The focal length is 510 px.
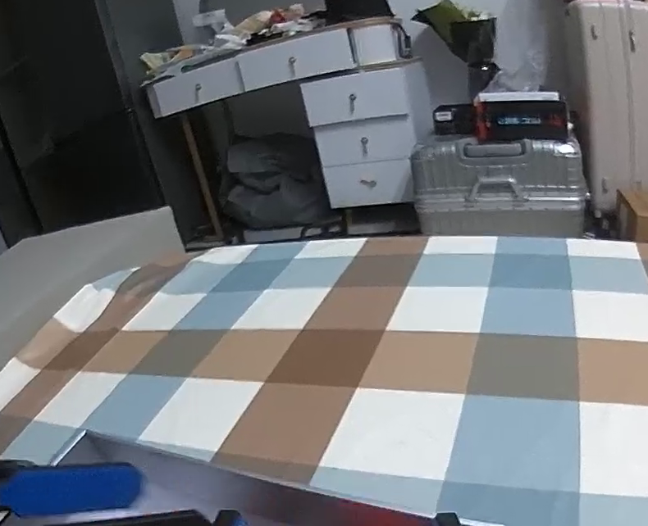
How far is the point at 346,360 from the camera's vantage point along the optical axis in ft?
1.043

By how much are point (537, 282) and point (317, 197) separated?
1.576m

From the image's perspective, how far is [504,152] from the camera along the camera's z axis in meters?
1.255

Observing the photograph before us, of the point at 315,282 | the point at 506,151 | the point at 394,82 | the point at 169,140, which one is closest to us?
the point at 315,282

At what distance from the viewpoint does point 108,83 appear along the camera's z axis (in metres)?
1.805

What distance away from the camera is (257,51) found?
5.219 ft

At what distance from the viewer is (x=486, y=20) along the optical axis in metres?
1.531

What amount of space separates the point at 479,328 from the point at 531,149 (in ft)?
3.477

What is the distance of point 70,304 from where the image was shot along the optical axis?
500mm

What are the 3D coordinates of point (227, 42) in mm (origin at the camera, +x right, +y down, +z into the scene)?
(-335, -805, 1666)

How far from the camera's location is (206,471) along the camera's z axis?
0.545 ft

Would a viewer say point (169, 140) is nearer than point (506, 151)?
No

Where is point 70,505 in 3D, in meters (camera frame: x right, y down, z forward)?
(-0.095, 0.083, 0.153)

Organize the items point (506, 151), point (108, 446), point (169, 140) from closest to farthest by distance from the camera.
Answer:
point (108, 446) → point (506, 151) → point (169, 140)

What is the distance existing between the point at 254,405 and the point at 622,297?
0.266 m

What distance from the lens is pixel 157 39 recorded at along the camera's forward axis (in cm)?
197.2

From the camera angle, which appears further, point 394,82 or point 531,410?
point 394,82

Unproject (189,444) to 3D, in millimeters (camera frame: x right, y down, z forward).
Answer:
(-80, 103, 275)

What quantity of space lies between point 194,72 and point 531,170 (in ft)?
3.878

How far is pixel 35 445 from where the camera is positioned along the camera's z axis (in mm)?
309

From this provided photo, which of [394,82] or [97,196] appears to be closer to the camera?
[394,82]

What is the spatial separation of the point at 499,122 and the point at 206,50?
1.092m

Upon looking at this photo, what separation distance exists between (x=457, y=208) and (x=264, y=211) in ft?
2.733
